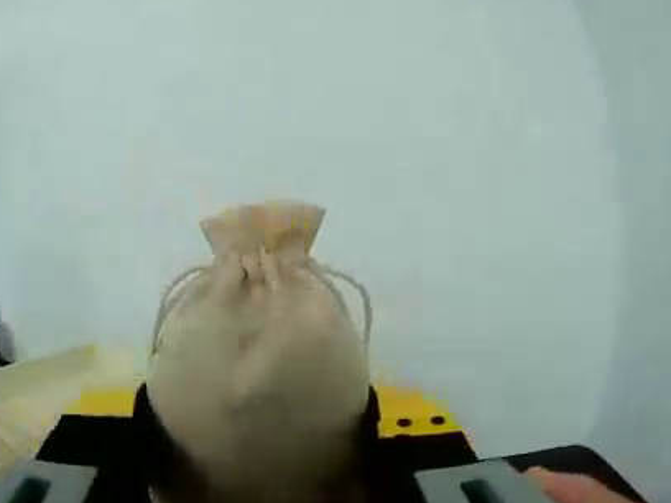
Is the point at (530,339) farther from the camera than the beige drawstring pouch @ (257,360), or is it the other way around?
the point at (530,339)
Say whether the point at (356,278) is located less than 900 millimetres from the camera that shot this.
yep
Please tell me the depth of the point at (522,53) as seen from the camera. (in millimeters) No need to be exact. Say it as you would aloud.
four hundred seven millimetres
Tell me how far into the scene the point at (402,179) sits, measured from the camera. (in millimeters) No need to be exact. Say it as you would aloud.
four hundred twenty-four millimetres
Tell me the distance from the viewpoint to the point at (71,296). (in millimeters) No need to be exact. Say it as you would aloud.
four hundred thirty-eight millimetres
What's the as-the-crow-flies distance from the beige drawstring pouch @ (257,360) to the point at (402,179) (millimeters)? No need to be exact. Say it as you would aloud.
three hundred seventy-three millimetres
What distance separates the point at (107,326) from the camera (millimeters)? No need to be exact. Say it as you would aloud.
four hundred thirty-seven millimetres
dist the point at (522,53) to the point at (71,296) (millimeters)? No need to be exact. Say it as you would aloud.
eight hundred six millimetres
